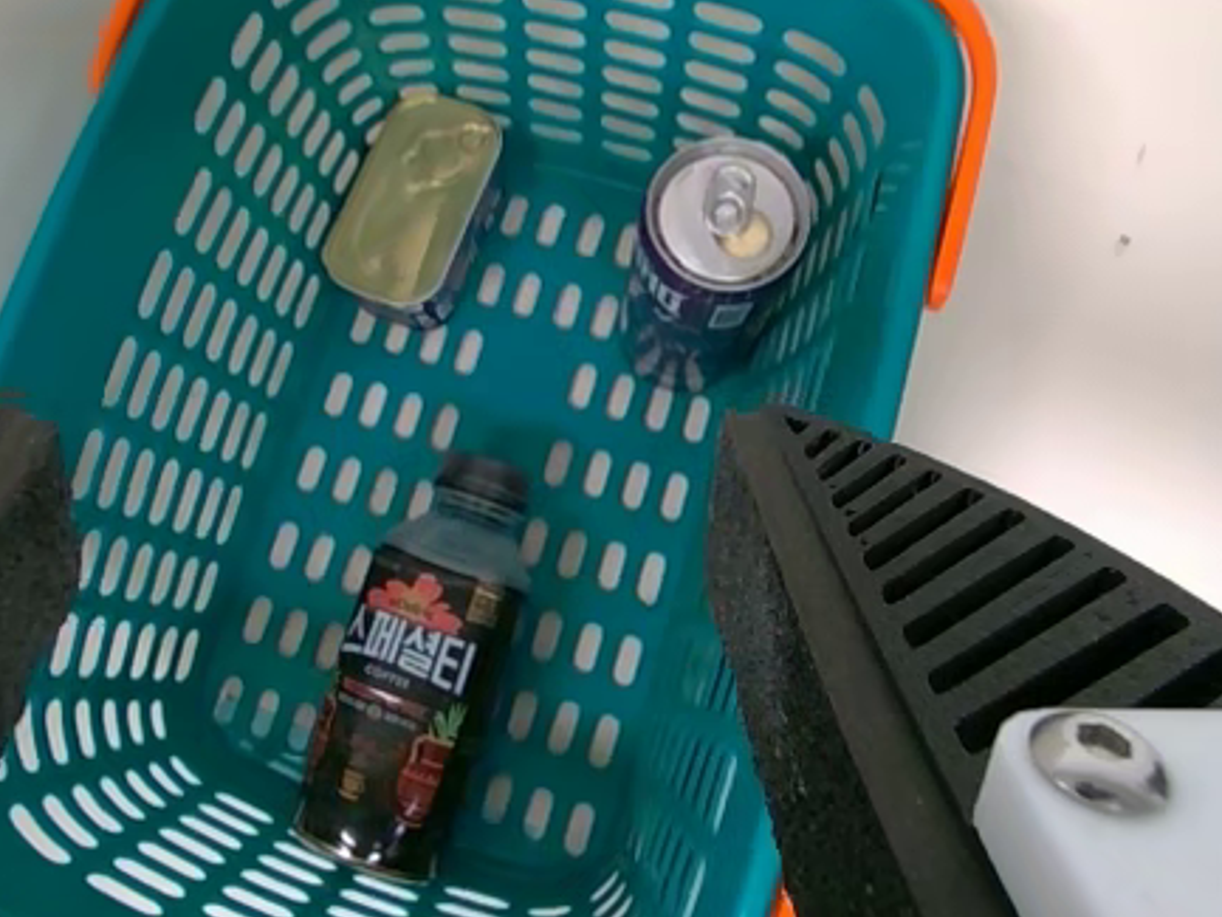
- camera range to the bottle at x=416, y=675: 41.8 centimetres
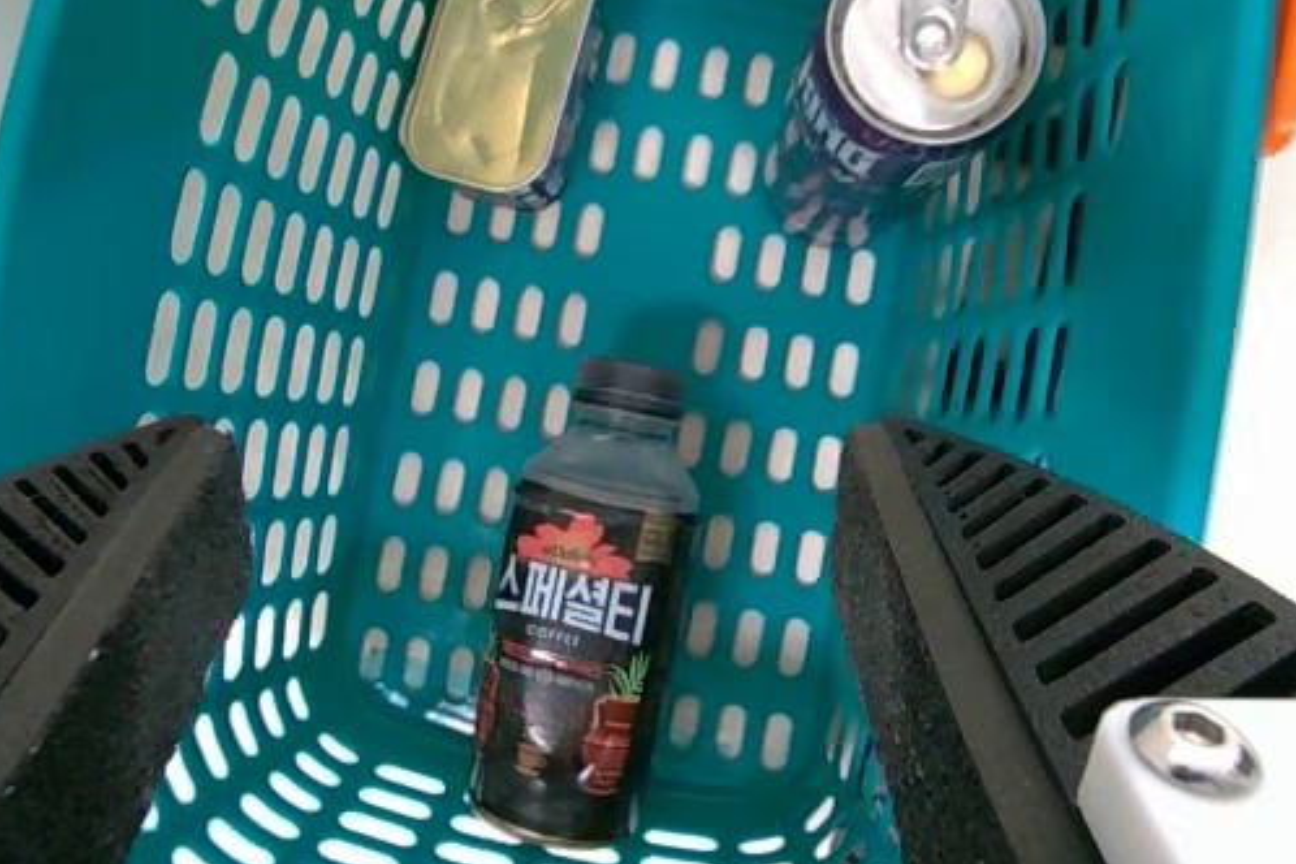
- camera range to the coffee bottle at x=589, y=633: 33.2 centimetres
